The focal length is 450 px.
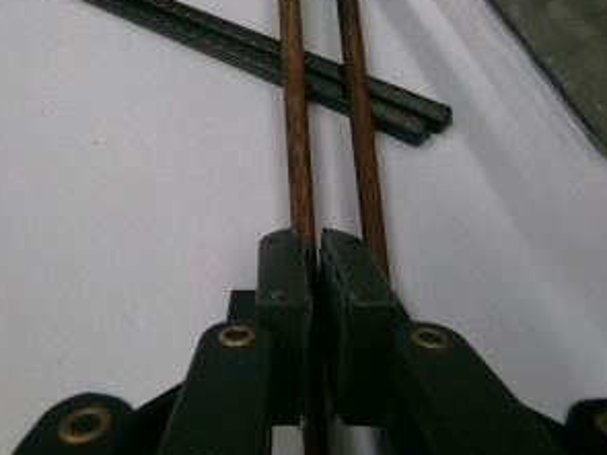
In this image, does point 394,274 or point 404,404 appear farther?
point 394,274

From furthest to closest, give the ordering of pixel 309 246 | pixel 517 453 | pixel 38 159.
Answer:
pixel 38 159
pixel 309 246
pixel 517 453

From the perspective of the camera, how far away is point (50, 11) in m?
0.14

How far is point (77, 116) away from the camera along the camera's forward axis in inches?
5.10

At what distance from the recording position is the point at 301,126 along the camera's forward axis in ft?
0.41

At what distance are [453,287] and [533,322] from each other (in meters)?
0.02

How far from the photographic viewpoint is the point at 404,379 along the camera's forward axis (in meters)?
0.06

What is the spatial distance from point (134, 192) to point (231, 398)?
0.08 metres

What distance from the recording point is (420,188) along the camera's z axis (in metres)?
0.12

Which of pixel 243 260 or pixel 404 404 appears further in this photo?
pixel 243 260

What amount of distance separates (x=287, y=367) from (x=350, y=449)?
24 mm

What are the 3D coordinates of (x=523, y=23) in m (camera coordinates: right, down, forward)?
(0.063, -0.059, 0.136)

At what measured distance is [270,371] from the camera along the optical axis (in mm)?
60

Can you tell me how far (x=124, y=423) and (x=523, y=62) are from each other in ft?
0.47

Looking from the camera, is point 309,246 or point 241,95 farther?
point 241,95

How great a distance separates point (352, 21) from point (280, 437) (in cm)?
11.4

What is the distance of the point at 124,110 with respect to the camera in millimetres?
131

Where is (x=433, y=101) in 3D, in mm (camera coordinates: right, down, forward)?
(35, -35, 127)

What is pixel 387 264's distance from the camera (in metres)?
0.11

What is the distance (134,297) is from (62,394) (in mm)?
28

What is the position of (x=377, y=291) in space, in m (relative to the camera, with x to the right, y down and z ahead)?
(0.012, 0.010, 0.074)

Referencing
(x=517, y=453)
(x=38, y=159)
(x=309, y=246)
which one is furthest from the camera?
(x=38, y=159)

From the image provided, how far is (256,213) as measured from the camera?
0.393ft
